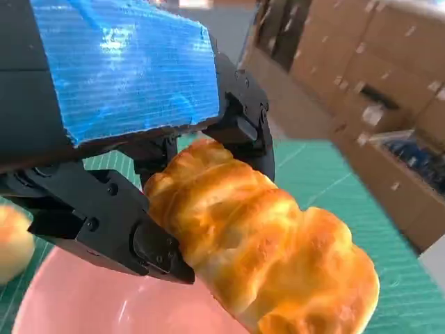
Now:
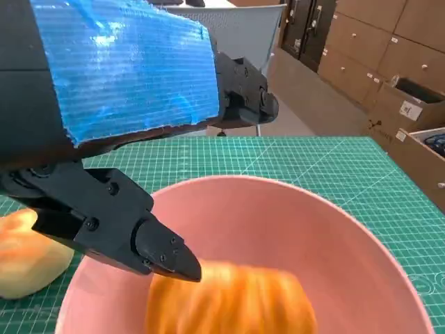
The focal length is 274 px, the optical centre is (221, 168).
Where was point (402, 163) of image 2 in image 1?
[362, 166]
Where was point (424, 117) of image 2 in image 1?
[383, 123]
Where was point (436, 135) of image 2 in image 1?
[392, 141]
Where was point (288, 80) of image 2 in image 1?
[261, 79]
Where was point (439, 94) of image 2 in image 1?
[398, 102]
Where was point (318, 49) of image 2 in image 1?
[291, 51]
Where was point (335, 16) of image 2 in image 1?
[308, 20]
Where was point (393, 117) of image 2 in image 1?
[356, 121]
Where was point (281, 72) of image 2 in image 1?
[254, 70]
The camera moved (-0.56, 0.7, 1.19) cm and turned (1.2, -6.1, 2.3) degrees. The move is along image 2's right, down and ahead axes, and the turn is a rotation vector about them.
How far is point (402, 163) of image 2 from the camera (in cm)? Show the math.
Same point in image 1: (362, 166)
Lens distortion: small
Corrected for the turn = (362, 166) rotated by (-1.2, 6.1, -2.3) degrees = (401, 165)
Disparity in y = 165 − 163 = 2 px, too small to triangulate
Depth ≈ 141.4 cm
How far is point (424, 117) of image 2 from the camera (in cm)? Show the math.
Same point in image 1: (383, 123)
Lens distortion: small
Corrected for the turn = (383, 123) rotated by (-1.2, 6.1, -2.3) degrees = (422, 118)
Disparity in x = 422 − 424 = -2 px, too small to triangulate
Depth ≈ 140.5 cm
